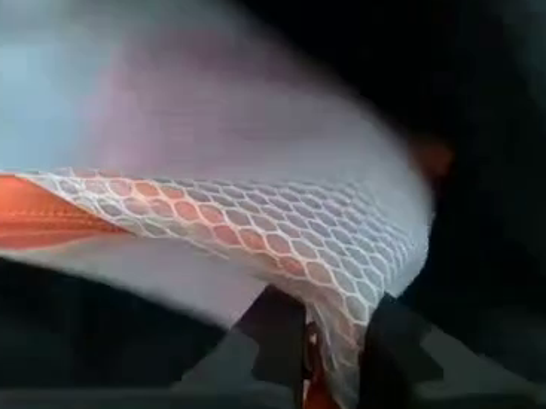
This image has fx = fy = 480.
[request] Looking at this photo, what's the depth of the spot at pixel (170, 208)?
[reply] Roughly 3.8 in from the viewpoint.
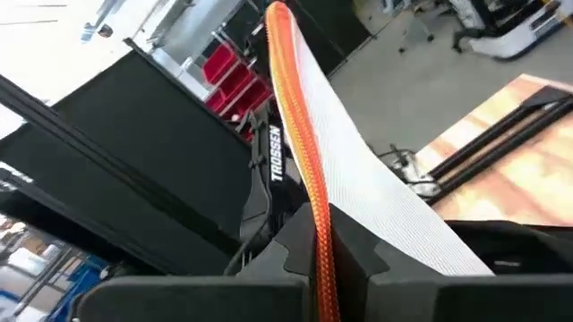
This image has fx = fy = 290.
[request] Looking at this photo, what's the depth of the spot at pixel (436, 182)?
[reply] Roughly 26.1 in from the viewpoint.
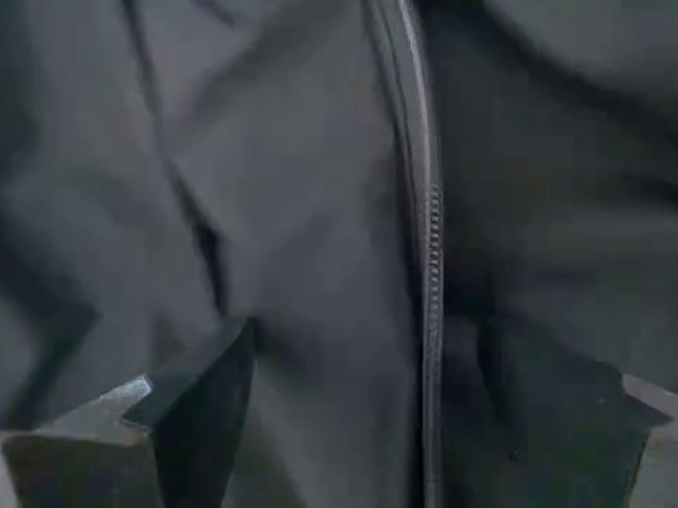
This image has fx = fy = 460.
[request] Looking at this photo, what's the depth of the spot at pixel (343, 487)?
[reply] Roughly 4.3 in from the viewpoint.
